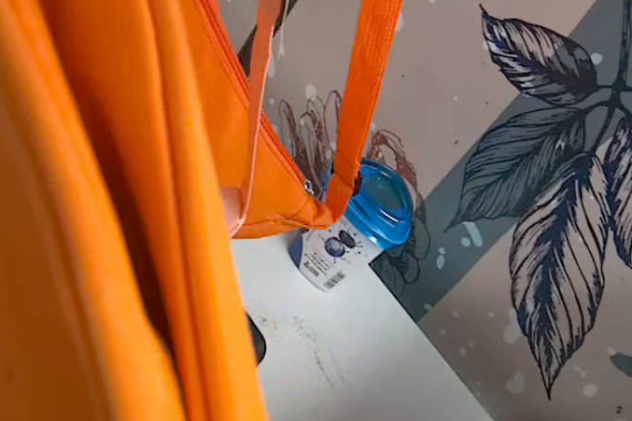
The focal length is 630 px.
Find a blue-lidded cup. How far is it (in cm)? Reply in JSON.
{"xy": [373, 227], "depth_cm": 57.4}
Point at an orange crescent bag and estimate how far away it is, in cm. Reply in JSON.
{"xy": [106, 394], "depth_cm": 7.1}
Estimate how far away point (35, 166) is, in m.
0.077
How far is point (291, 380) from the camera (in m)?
0.533
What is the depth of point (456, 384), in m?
0.649
